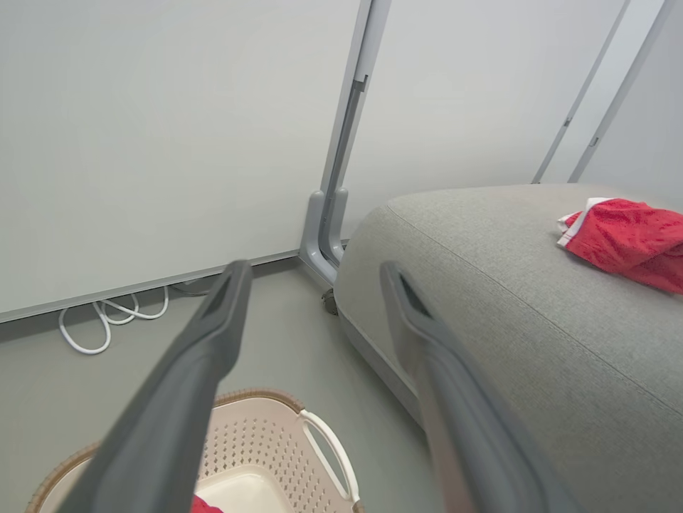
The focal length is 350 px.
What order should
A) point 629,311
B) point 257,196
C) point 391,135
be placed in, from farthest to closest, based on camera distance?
point 391,135
point 257,196
point 629,311

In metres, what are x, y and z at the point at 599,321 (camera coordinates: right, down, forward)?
(0.283, 0.072, 0.387)

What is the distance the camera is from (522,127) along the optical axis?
1.216 meters

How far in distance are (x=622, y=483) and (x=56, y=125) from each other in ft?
2.550

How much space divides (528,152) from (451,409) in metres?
1.534

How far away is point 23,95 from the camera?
15.94 inches

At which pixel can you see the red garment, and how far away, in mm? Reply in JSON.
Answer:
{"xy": [648, 246], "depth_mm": 420}

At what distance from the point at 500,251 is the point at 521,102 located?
2.926 feet

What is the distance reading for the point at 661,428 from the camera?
31.8 centimetres

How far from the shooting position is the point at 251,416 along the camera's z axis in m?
0.447

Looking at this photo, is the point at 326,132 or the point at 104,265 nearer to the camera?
the point at 104,265

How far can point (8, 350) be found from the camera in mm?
559

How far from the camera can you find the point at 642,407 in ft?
1.085

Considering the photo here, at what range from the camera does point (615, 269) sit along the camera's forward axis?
451 mm

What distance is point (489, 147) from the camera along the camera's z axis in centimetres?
116.3

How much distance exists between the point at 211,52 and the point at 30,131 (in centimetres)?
27.6

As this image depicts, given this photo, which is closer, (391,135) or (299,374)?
(299,374)

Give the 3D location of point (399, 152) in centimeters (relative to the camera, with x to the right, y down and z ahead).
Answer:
(15.3, -27.4, 91.6)
